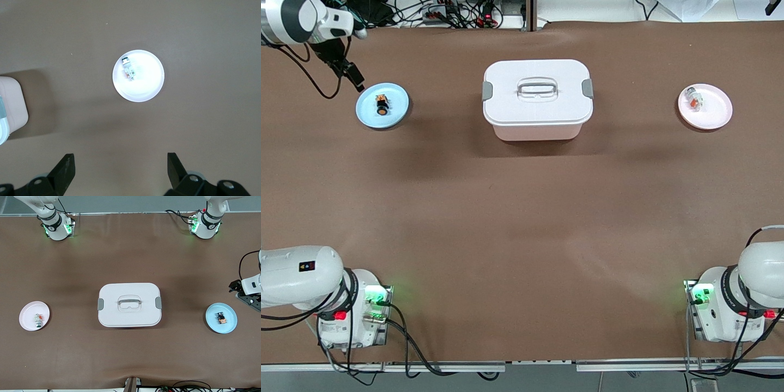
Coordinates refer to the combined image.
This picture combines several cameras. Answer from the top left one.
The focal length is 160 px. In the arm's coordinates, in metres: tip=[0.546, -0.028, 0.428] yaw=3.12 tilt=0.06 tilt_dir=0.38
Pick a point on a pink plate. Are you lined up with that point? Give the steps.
Pink plate: pixel (148, 87)
Spot straight below the gripper: (134, 98)
Gap right in the image ≈ 0.054 m
Gap up in the image ≈ 0.038 m
Image right, in the arm's axes = (cos(yaw), sin(yaw)) = (cos(3.12), sin(3.12)) = (-1.000, 0.022)
Image up, in the arm's axes = (-sin(yaw), cos(yaw)) = (-0.022, -1.000)
Move = gap right × image right + gap up × image up = 0.054 × (-1.000, 0.022) + 0.038 × (-0.022, -1.000) = (-0.055, -0.037) m
Target = tip + move = (0.546, -0.028) + (-0.055, -0.037) = (0.491, -0.065) m
Length of the move = √((-0.055)² + (-0.037)²) = 0.066 m
Lined up (within 0.02 m)? 0.066 ≥ 0.02, so no
